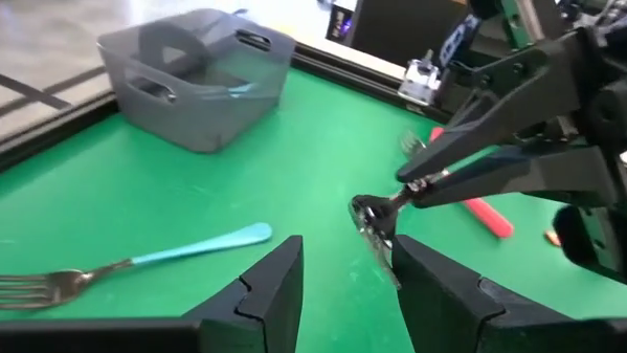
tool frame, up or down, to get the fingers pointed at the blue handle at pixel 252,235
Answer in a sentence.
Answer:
In gripper coordinates, the vertical direction toward the blue handle at pixel 252,235 is down.
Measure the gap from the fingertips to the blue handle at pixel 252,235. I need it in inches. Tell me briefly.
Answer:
About 7.7 in straight-line.
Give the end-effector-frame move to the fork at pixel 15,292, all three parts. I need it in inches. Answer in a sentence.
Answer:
It's 8.1 in to the left, 3.2 in down and 3.3 in forward.
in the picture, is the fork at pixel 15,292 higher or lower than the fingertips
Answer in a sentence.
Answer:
In the picture, the fork at pixel 15,292 appears lower than the fingertips.
